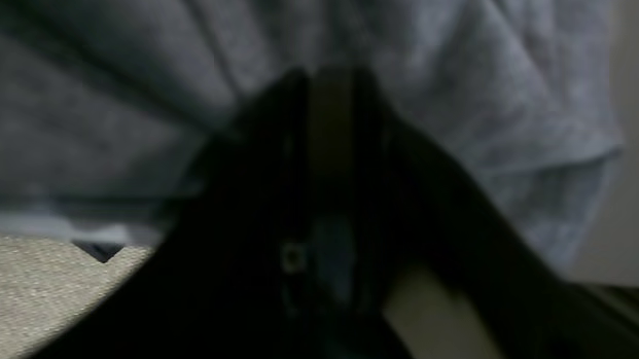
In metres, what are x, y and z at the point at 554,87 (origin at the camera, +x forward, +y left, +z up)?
(0.131, -0.056, 0.022)

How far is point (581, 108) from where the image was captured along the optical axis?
0.140 m

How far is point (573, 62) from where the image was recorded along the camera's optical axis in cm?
13.3

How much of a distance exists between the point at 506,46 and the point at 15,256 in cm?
94.8

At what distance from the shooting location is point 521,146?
0.438 feet

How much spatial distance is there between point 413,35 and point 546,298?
0.219ft

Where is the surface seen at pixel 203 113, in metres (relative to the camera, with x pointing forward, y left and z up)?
(0.107, 0.022, 0.013)

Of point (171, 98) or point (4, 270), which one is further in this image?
point (4, 270)

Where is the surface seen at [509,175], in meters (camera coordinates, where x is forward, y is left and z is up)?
(0.137, -0.047, 0.001)

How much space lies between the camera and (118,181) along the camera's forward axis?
4.19 inches

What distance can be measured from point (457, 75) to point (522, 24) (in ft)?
0.064

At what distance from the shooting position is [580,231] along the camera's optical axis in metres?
0.167

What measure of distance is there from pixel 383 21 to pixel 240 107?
3.3 centimetres

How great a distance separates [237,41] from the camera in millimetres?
105

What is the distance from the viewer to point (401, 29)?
0.113 m

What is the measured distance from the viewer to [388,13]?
11.1cm

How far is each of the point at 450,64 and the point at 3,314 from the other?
100.3 cm

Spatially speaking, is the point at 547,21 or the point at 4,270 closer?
the point at 547,21

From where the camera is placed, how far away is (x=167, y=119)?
0.106 m

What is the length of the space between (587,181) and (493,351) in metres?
0.108
